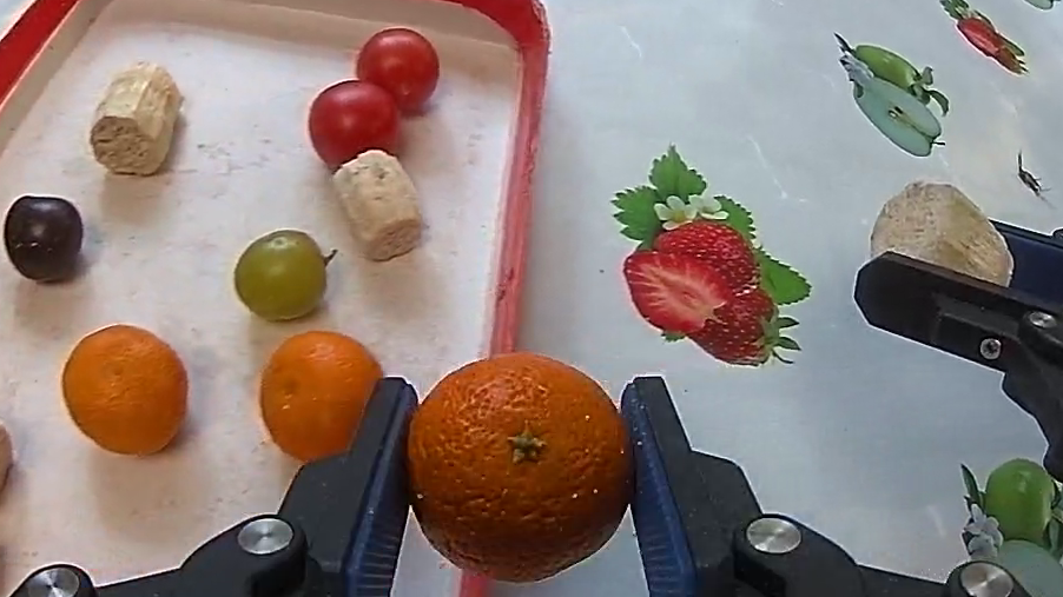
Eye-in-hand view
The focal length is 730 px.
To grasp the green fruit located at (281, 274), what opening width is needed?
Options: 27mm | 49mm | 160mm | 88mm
27mm
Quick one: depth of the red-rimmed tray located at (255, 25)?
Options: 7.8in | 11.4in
11.4in
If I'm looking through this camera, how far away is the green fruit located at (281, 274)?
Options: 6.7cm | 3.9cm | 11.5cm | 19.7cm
19.7cm
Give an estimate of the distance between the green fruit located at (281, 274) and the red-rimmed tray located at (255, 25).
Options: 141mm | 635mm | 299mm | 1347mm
141mm
